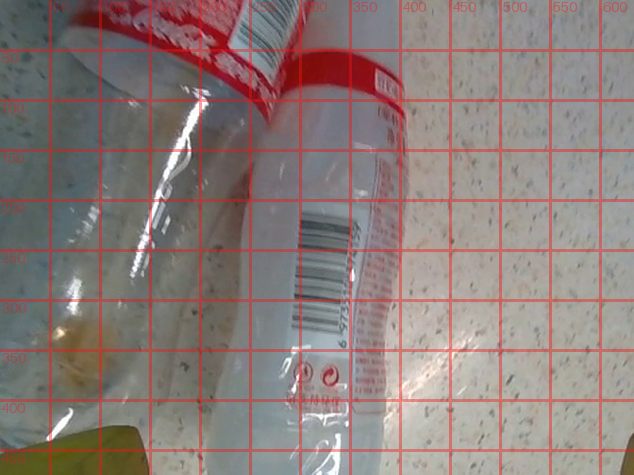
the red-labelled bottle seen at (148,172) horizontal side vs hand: left
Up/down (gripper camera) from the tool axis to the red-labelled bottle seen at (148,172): up
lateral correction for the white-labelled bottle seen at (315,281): left
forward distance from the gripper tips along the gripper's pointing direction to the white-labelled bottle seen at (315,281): 7 cm
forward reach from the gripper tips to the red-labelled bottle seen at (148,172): 11 cm
